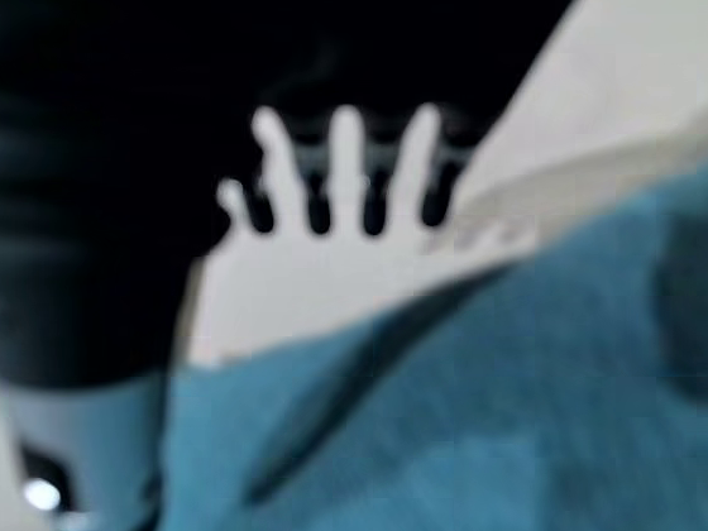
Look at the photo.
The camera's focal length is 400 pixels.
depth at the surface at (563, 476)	76 millimeters
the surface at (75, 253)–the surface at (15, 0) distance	27 millimeters
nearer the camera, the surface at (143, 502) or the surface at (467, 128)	the surface at (143, 502)
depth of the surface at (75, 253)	51 millimeters
